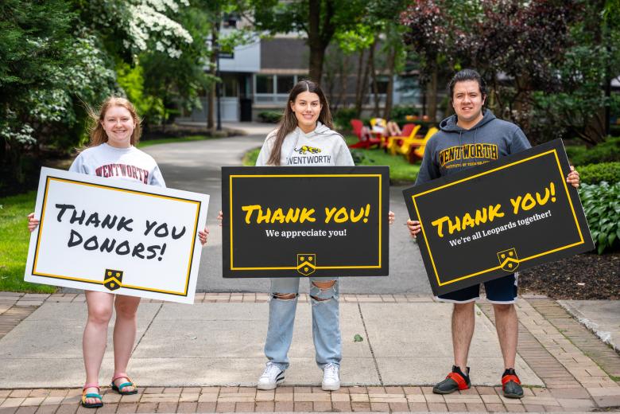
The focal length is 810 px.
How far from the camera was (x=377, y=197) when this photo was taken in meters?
4.77

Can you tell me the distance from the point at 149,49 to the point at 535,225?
40.1ft

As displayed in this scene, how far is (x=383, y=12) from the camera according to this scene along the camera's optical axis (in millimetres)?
19781

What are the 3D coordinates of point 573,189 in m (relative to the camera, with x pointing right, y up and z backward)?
(1.53, 0.10, -4.68)

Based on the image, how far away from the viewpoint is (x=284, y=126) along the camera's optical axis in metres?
4.84

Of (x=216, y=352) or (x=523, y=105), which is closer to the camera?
(x=216, y=352)

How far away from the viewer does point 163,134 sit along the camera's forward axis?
33969mm

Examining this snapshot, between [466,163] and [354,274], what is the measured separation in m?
0.93

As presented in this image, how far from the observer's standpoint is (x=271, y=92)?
6006cm

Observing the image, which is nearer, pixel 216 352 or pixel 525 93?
pixel 216 352

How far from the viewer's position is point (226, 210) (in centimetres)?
473

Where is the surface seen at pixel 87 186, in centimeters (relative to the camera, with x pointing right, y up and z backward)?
(-127, 12, -459)

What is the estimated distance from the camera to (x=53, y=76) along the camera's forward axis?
8.52 metres

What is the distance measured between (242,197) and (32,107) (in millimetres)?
6872

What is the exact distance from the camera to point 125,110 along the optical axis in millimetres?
4684

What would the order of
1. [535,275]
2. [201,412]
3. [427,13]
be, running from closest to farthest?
[201,412], [535,275], [427,13]

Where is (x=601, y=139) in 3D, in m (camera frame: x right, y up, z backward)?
(6.42, 1.48, -17.77)

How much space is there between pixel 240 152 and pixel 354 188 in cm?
2041

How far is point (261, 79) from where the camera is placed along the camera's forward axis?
5978 cm

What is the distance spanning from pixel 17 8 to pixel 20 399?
350 centimetres

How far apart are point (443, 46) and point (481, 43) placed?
69cm

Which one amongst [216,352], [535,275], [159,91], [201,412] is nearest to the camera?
[201,412]

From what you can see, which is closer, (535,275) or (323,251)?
(323,251)
